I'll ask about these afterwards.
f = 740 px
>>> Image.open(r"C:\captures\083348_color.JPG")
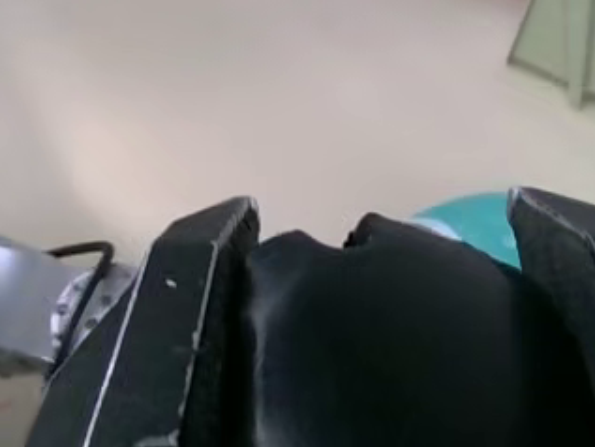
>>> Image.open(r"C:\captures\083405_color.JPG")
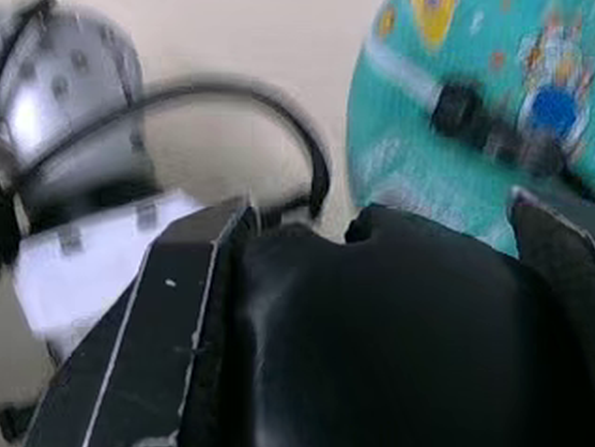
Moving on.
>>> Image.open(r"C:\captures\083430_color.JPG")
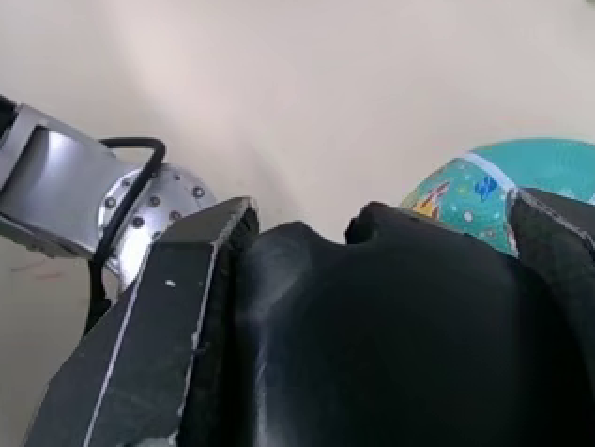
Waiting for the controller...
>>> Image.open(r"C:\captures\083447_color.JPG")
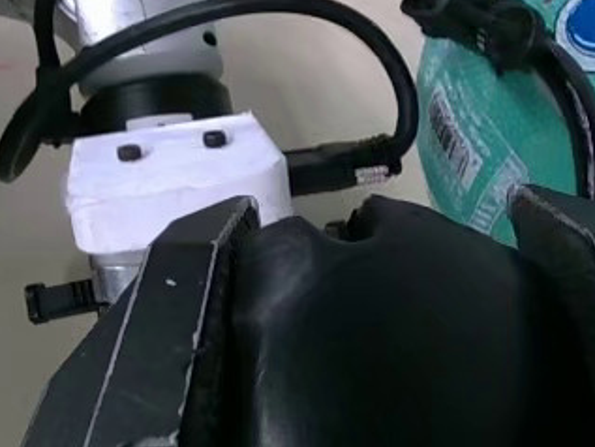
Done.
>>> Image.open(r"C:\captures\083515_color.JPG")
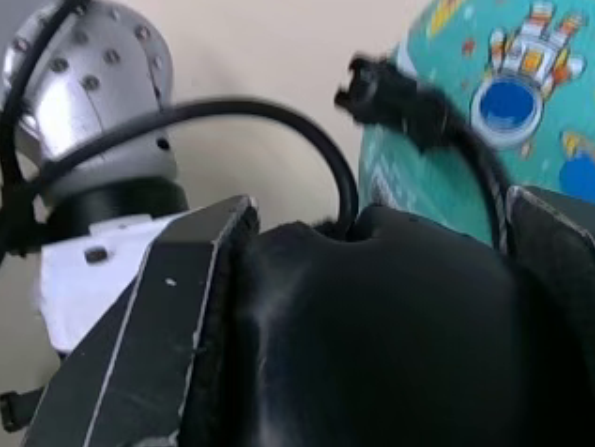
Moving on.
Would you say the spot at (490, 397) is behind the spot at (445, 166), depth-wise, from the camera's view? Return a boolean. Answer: false
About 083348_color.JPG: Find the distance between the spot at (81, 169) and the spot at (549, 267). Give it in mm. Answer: around 503 millimeters
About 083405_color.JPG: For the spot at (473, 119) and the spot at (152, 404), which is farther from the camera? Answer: the spot at (473, 119)
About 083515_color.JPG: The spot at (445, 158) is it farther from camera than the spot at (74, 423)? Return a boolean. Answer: true
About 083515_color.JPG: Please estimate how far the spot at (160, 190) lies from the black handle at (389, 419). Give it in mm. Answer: around 194 millimeters
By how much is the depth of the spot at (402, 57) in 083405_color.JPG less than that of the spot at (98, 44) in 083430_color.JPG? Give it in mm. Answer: 317 millimeters
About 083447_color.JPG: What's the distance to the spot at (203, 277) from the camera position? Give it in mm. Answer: around 75 millimeters
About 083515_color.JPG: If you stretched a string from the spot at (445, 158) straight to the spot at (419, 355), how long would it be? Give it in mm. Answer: around 128 millimeters
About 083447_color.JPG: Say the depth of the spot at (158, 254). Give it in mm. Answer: around 80 millimeters
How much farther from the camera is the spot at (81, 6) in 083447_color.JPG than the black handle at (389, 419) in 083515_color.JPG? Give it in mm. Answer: 156 millimeters
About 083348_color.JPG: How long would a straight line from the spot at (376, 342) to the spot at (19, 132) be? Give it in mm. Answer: around 564 millimeters
